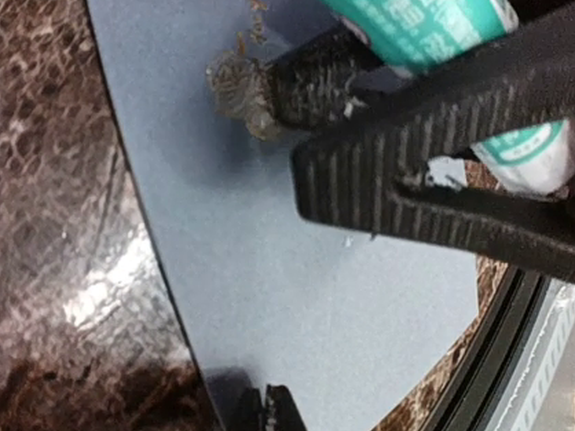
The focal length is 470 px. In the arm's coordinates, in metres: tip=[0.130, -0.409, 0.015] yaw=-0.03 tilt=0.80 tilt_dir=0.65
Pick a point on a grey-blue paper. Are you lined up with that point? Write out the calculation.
Grey-blue paper: pixel (332, 314)
Spot straight below the gripper: (255, 398)
Offset right in the picture ≈ 0.025 m
Offset up in the picture ≈ 0.015 m
Picture right, in the arm's axes = (cos(yaw), sin(yaw)) = (cos(-0.03), sin(-0.03)) = (1.000, -0.030)
Picture up, in the arm's axes = (-sin(yaw), cos(yaw)) = (0.030, 1.000)
Move = offset right × picture right + offset up × picture up = 0.025 × (1.000, -0.030) + 0.015 × (0.030, 1.000) = (0.025, 0.014) m
Target = tip + move = (0.130, -0.409) + (0.025, 0.014) = (0.155, -0.395) m
Distance to move = √(0.025² + 0.014²) = 0.029 m
Lined up (within 0.02 m)? 0.029 ≥ 0.02, so no
